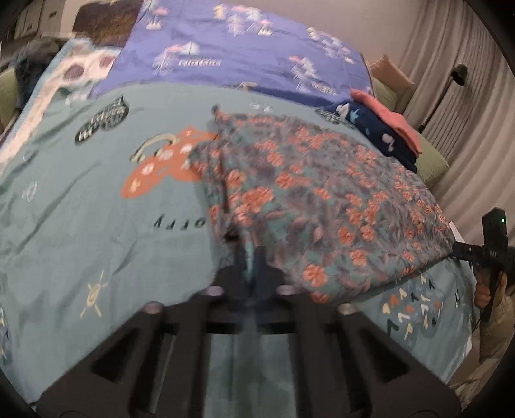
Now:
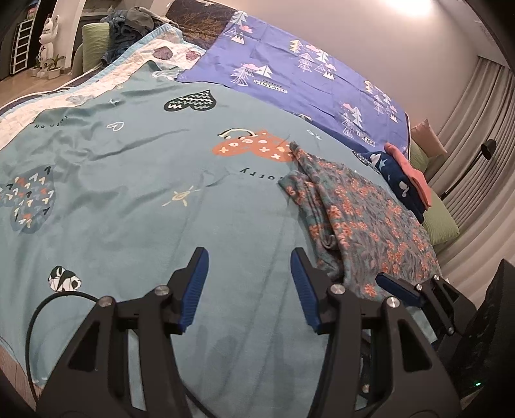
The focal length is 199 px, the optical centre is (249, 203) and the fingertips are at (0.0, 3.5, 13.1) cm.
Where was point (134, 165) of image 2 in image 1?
[49, 249]
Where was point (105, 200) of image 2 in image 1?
[38, 313]
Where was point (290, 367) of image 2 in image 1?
out of view
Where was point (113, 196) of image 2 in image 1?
[42, 306]
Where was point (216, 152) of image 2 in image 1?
[126, 193]
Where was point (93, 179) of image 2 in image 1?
[22, 286]
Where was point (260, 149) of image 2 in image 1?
[182, 166]
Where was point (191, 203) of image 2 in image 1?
[104, 312]
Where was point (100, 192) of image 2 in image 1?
[29, 305]
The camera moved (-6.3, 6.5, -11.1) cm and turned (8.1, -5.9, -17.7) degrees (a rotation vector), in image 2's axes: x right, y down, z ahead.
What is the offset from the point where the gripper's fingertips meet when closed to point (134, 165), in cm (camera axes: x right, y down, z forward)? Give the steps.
Match in image 1: (49, 249)
Lens distortion: too large to triangulate
Depth ≈ 27.9 cm
Right of the camera ≈ -18.7 cm
Down from the camera ≈ -6.2 cm
Offset = (right, down, depth) - fingertips = (-18.7, -6.2, 27.9) - (0.0, 3.5, 13.1) = (-18.7, -9.7, 14.8) cm
Is that point where the fingertips would close? no
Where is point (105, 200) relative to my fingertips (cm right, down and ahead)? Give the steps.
Match in image 1: (38, 313)
Lens distortion: too large to triangulate
Depth ≈ 21.5 cm
Right of the camera ≈ -19.3 cm
Down from the camera ≈ -0.4 cm
Offset = (right, down, depth) - fingertips = (-19.3, -0.4, 21.5) - (0.0, 3.5, 13.1) = (-19.3, -3.9, 8.4) cm
Is that point where the fingertips would close? no
